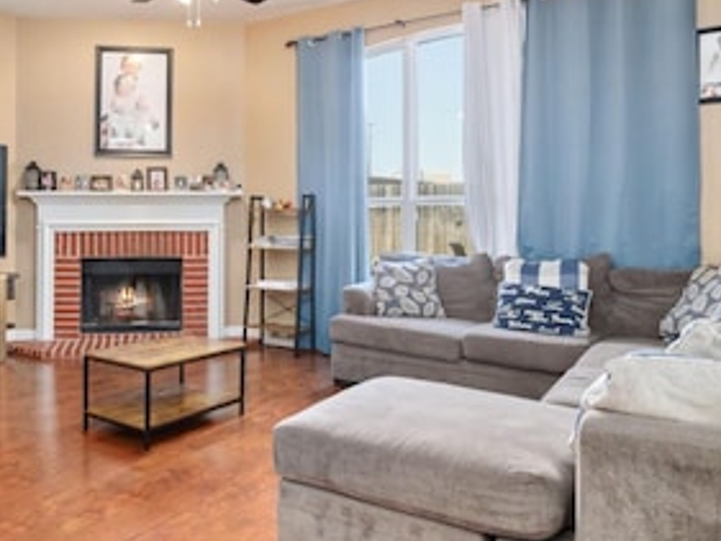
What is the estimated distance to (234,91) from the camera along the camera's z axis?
5.85 meters

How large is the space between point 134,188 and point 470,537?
445 cm

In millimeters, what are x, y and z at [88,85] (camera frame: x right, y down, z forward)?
(-2335, -1592, 5389)

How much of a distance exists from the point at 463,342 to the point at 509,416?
193cm

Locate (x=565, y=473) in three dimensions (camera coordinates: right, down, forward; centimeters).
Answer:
(48, 50, 191)

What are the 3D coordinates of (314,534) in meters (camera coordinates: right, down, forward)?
(-0.16, 0.79, 2.10)

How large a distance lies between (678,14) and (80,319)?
4720 mm

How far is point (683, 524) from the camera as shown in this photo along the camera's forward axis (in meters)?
1.68

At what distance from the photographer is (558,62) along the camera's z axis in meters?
4.70

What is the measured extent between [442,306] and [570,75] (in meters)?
1.67

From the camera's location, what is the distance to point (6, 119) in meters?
5.13

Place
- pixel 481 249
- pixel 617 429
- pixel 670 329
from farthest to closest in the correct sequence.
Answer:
1. pixel 481 249
2. pixel 670 329
3. pixel 617 429

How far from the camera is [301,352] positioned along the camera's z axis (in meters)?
5.62

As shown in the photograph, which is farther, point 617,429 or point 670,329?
point 670,329

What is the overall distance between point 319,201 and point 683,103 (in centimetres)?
247

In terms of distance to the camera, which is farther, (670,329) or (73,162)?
(73,162)

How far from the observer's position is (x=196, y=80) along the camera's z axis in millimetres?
5715

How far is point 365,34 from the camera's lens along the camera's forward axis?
5.41 m

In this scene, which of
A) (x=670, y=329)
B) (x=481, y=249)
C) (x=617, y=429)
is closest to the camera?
(x=617, y=429)

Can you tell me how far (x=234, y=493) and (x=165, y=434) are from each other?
0.77 m

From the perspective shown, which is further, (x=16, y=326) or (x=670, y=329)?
(x=16, y=326)

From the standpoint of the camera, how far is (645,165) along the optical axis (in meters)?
4.54

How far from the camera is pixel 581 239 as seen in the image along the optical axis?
4720 millimetres
